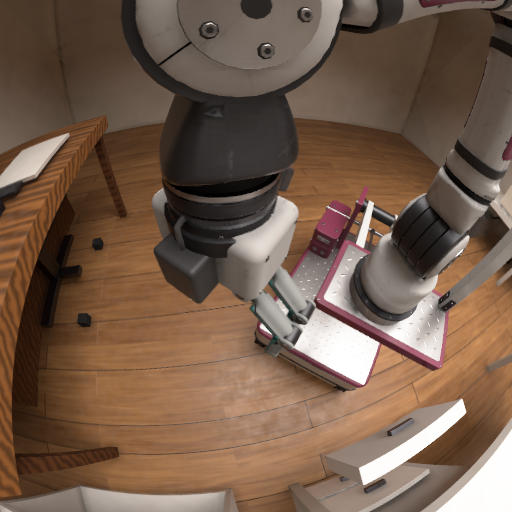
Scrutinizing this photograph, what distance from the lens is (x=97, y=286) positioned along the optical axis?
1.199 metres

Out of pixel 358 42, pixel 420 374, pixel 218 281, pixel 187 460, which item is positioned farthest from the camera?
pixel 358 42

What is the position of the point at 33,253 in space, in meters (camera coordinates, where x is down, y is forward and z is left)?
(-0.007, 0.485, 0.660)

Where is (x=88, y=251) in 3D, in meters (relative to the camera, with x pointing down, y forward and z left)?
(-0.031, 1.343, 1.145)

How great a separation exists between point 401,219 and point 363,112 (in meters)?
3.909

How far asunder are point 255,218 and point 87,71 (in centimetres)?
346.6

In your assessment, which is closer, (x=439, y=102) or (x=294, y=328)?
(x=294, y=328)

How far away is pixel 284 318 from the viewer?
17.5 cm

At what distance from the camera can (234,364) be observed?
3.404 feet

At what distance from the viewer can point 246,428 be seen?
85.4 cm

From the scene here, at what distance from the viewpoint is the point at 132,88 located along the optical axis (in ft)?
7.126

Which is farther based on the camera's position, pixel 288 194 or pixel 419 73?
pixel 419 73

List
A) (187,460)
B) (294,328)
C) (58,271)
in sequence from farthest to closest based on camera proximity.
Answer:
(58,271) > (187,460) > (294,328)

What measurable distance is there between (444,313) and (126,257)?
5.178 feet

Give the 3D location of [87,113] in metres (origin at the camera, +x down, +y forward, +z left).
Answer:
(-1.895, 2.189, 2.241)

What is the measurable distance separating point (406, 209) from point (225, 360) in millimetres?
1000

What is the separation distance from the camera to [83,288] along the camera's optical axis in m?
1.176

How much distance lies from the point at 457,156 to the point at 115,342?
1.400 meters

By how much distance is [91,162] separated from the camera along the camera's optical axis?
204.0cm

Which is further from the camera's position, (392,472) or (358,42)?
(358,42)

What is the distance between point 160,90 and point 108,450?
3.420 meters

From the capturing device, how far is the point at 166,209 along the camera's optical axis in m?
0.127

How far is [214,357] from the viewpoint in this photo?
1049mm
